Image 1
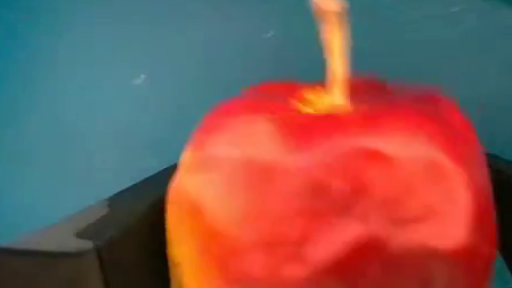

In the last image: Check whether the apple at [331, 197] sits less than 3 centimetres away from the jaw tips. no
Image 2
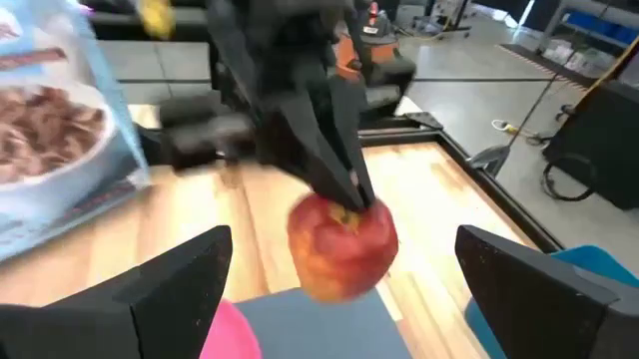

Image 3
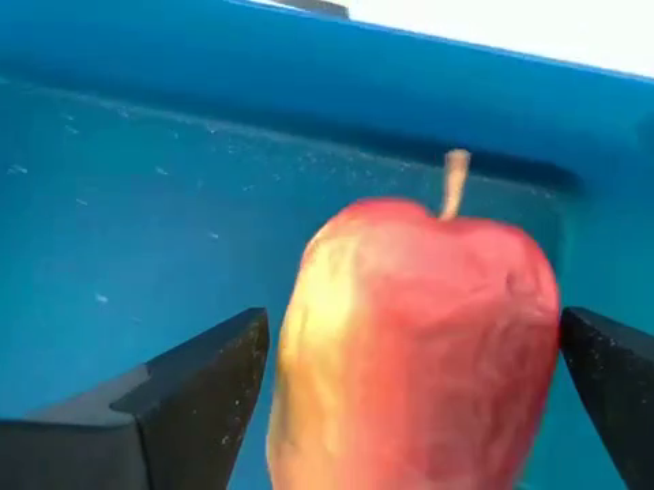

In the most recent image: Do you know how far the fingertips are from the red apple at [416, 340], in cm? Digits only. 1.7
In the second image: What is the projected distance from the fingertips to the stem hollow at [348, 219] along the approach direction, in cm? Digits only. 6.8
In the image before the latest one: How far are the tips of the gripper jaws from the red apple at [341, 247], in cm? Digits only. 6.5
